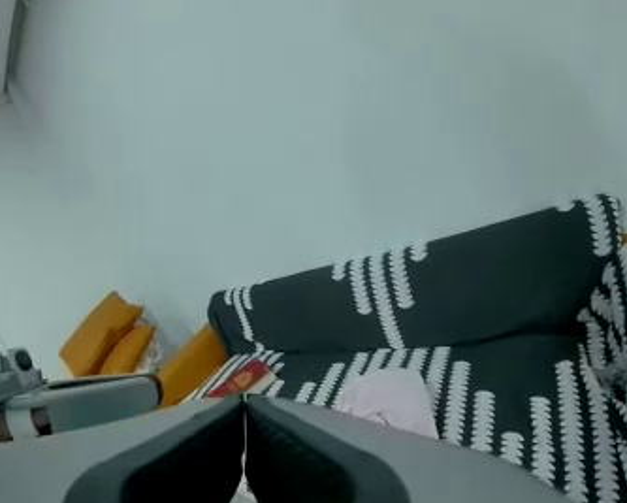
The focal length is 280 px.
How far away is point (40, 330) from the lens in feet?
3.842

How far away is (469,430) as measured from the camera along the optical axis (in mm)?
565

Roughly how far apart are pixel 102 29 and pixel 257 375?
1650 millimetres

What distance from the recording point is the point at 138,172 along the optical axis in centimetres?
114.7

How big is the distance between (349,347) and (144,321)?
111.1 cm

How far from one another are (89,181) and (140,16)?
3.472ft

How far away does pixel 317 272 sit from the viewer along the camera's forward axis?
3.372ft

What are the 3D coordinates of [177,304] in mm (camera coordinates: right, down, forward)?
(-778, 313, 1504)

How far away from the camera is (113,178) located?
4.078ft

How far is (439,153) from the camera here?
713 mm

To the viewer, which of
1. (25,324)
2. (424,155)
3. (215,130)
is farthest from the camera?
(25,324)

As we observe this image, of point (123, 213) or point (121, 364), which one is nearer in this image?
point (121, 364)

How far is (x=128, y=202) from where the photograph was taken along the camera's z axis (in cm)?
127.4

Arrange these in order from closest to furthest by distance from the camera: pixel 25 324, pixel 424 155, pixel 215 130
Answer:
pixel 424 155 → pixel 215 130 → pixel 25 324

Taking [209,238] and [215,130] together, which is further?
[209,238]

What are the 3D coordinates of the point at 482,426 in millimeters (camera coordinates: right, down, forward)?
(393, 376, 557)

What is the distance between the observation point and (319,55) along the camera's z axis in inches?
27.30

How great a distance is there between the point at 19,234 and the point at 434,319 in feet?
7.227

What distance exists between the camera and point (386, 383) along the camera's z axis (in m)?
0.721

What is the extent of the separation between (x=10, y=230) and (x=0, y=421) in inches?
76.76

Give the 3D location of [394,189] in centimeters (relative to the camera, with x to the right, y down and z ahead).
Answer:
(22.8, -17.1, 80.1)

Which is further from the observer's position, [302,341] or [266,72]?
[302,341]

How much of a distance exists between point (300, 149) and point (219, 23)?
0.489 meters
